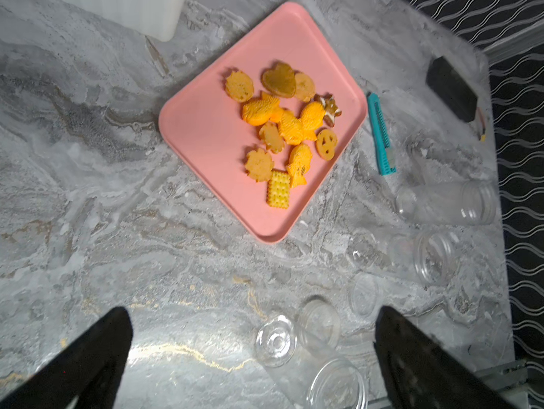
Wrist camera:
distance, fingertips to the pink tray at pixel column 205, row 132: 261 millimeters
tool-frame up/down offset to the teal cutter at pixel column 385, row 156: down by 80 millimeters
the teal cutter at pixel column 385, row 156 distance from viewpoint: 450 millimeters
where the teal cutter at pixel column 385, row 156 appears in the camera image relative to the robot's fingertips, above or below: above
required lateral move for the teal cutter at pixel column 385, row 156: right
